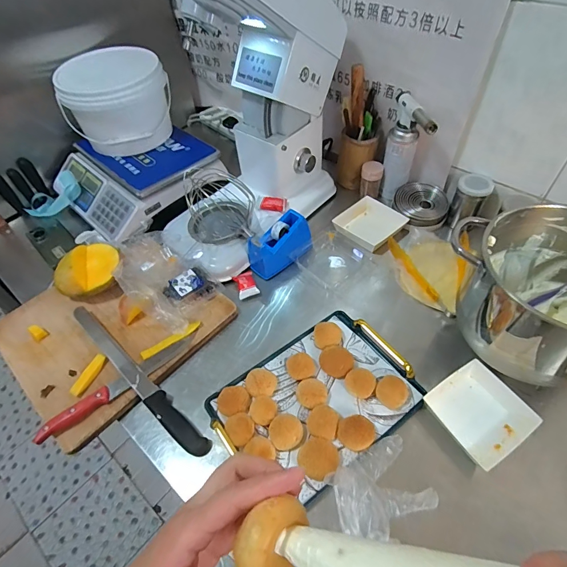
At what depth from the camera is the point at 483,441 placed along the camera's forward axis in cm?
54.1

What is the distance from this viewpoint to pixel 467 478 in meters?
0.524

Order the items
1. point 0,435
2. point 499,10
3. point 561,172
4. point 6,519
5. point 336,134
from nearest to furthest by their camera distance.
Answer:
point 499,10, point 561,172, point 336,134, point 6,519, point 0,435

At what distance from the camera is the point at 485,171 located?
0.775 m

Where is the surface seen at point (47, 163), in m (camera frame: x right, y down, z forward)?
(-0.636, -0.323, 0.991)

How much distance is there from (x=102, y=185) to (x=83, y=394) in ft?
1.584

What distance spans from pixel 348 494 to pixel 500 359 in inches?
12.04

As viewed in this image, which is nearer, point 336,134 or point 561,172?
point 561,172

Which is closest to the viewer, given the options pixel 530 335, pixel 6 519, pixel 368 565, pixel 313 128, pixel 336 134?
pixel 368 565

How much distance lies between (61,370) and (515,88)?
0.929 m

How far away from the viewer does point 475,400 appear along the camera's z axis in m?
0.572

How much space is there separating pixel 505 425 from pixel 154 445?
53.9 cm

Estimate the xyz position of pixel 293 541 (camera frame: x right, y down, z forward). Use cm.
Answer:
(0.6, 14.8, 20.7)

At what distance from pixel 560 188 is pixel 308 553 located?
0.763 meters

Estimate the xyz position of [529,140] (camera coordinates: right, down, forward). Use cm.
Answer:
(45.7, -26.6, 67.4)

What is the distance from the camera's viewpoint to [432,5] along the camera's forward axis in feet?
2.117

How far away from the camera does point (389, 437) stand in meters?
0.536

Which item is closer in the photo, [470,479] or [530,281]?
[470,479]

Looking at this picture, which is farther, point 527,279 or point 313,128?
point 313,128

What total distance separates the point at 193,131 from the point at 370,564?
123.8 centimetres

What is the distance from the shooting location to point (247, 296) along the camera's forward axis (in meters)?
0.724

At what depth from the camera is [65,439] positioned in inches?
22.15

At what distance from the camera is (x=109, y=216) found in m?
0.813
